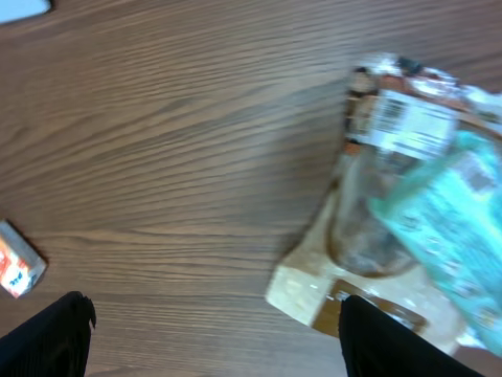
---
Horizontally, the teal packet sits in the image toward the right.
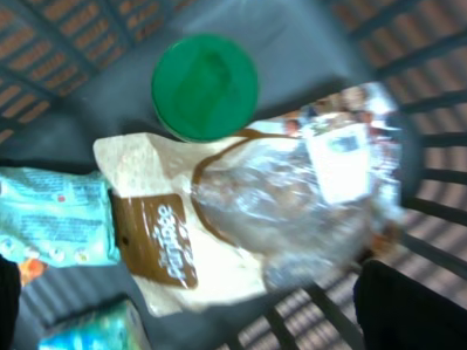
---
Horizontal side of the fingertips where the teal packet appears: left
